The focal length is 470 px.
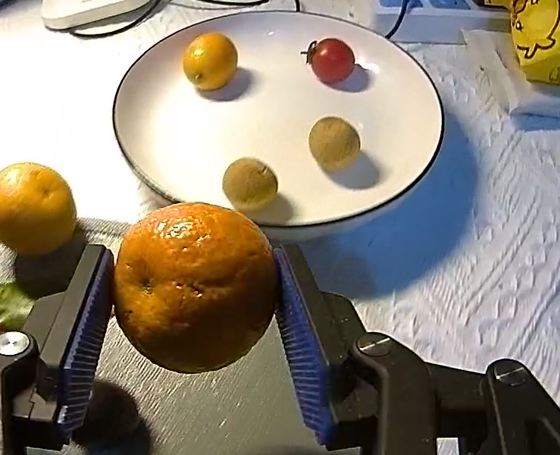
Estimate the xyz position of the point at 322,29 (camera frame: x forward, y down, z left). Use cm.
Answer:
(28.9, -12.8, -3.1)

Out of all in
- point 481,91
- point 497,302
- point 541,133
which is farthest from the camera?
point 481,91

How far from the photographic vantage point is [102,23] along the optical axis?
13.18 inches

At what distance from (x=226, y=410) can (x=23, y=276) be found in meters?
0.112

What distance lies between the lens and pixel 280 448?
16.2 centimetres

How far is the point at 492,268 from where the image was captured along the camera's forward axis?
0.213m

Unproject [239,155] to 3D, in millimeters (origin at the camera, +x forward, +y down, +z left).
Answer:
(246, -39, 21)

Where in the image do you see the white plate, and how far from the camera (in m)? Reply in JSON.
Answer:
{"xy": [417, 122], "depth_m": 0.244}

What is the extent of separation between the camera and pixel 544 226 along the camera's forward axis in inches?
8.96

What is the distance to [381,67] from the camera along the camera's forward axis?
10.94 inches

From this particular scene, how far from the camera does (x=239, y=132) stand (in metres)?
0.257

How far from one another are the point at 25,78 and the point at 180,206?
25.6 cm

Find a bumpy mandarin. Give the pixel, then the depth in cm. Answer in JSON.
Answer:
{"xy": [195, 287], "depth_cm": 10.2}

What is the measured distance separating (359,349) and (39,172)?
0.163 meters

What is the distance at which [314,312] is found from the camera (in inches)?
3.72

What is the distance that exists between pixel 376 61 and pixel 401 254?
5.20 inches

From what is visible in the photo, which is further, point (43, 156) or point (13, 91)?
point (13, 91)

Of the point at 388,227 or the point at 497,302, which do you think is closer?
the point at 497,302

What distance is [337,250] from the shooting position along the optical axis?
219 mm
